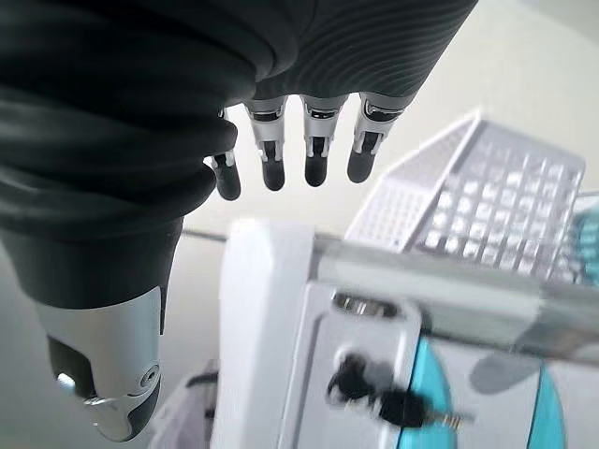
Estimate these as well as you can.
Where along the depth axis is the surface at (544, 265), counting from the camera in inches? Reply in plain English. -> Around 9.4 inches.
